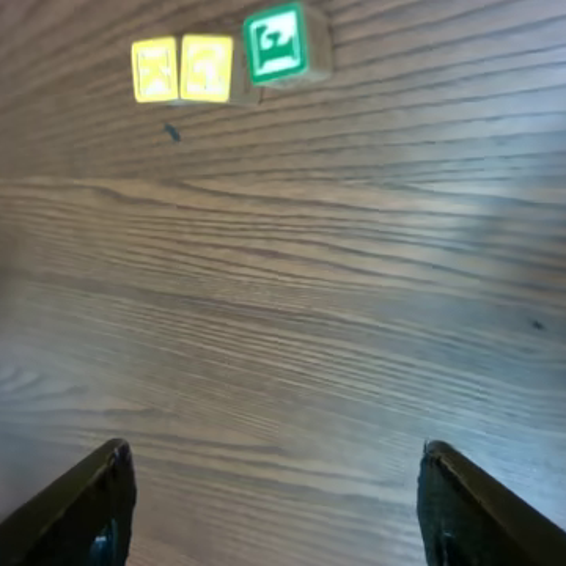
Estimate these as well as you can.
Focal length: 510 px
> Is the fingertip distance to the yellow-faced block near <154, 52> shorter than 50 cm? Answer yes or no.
yes
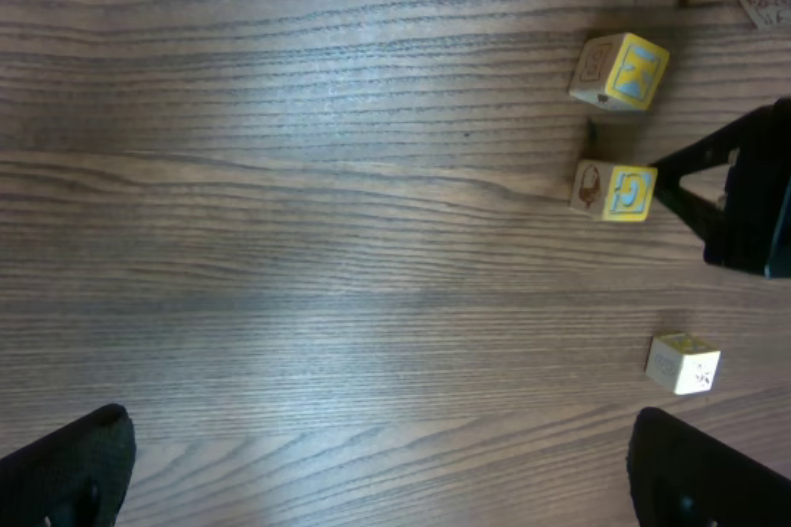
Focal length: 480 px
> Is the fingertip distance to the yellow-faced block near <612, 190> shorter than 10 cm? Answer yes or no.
no
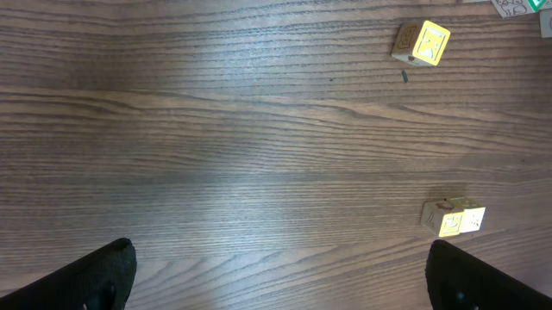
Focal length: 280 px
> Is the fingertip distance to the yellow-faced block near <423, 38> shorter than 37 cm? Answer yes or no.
yes
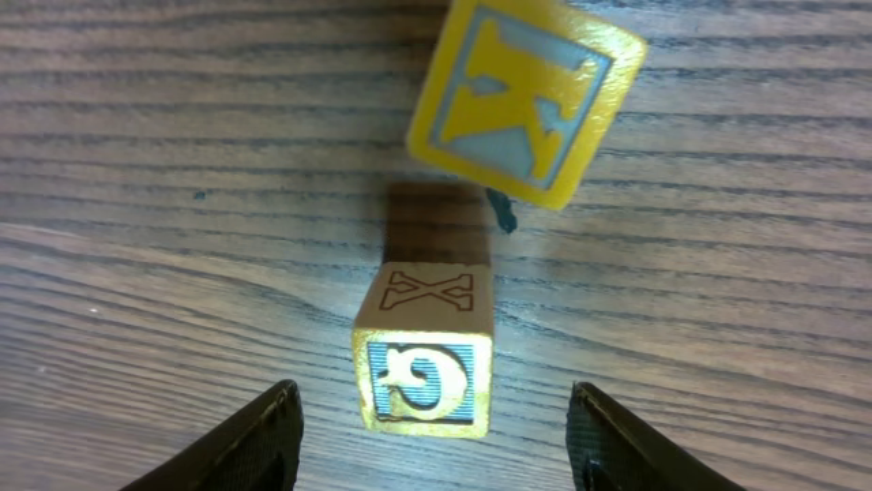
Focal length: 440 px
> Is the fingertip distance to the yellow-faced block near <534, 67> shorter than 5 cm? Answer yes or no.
no
